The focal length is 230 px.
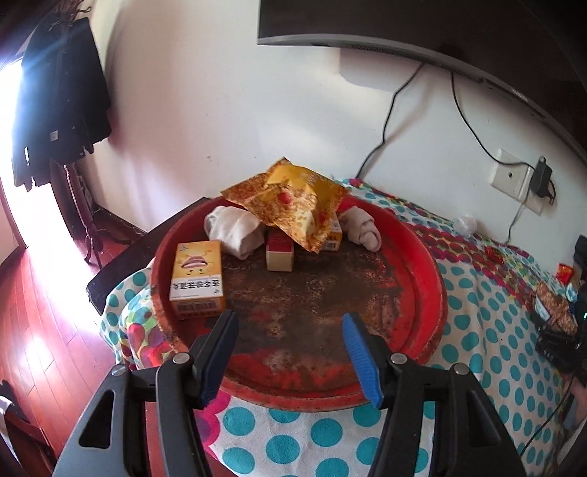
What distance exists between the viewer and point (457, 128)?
297mm

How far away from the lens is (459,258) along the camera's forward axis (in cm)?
29.7

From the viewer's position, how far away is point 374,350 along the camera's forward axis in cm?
7.8

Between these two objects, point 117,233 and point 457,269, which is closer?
point 457,269

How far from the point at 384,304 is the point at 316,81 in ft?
1.467

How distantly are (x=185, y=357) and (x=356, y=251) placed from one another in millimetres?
262

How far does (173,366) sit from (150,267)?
340 millimetres

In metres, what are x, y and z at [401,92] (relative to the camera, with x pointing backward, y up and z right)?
(-0.313, 0.309, 0.216)

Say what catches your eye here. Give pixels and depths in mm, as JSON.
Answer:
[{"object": "red tray", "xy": [427, 290], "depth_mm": 224}]

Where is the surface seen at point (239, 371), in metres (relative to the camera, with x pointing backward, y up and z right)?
(-0.164, -0.097, -0.041)

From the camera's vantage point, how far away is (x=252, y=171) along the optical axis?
58.2 cm

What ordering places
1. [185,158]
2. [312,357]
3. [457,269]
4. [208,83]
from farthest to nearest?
[185,158], [208,83], [457,269], [312,357]

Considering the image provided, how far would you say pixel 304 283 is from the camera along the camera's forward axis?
9.69 inches

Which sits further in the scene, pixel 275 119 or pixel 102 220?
pixel 102 220

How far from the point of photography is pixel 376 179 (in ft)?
1.463

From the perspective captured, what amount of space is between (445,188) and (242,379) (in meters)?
0.489

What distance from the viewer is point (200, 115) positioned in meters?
0.540

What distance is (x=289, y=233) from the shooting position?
237 millimetres
